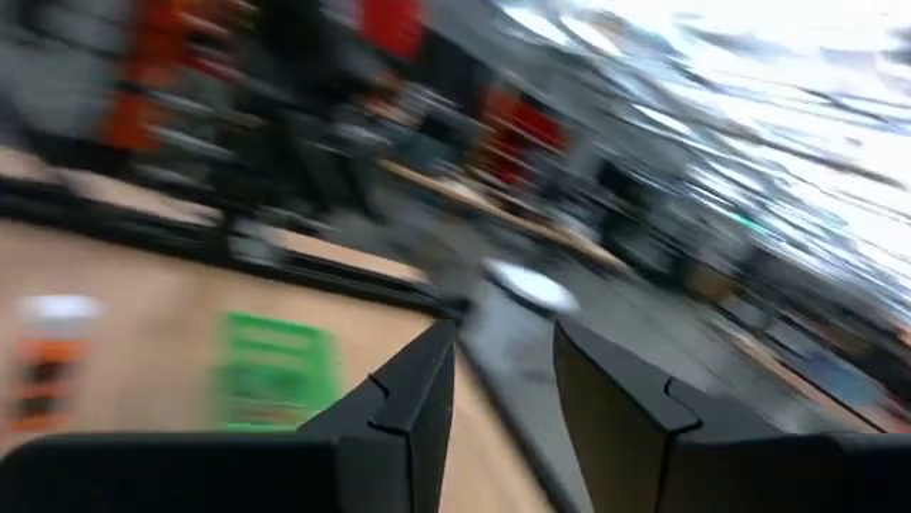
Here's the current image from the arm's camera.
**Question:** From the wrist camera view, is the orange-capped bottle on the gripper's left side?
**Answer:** yes

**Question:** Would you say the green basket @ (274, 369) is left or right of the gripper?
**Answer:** left

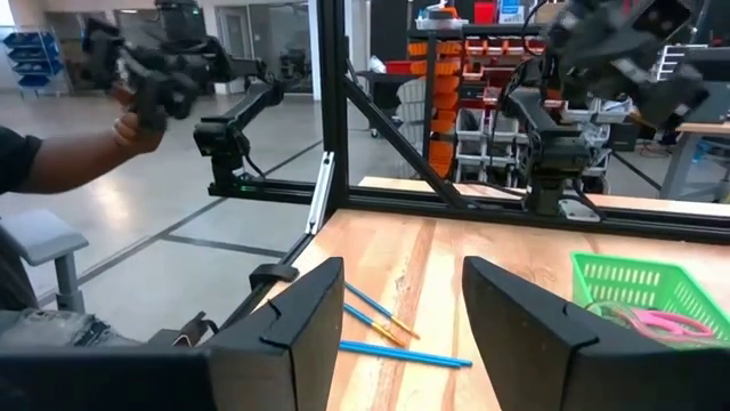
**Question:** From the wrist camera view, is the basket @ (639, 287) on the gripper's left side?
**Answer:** no

